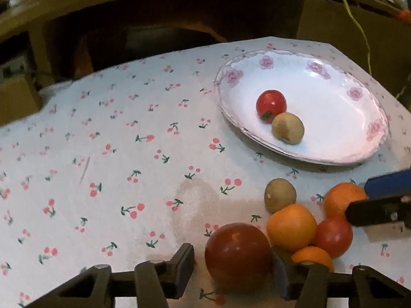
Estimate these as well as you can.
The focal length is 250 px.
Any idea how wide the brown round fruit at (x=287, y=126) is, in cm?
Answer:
3.1 centimetres
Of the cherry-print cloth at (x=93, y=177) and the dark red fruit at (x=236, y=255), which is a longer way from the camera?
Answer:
the cherry-print cloth
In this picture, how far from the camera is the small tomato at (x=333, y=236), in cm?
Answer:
16.2 centimetres
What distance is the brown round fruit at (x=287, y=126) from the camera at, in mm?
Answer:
209 millimetres
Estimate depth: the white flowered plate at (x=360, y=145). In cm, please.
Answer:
22.2 centimetres
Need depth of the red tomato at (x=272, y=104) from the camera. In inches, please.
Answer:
8.7 inches
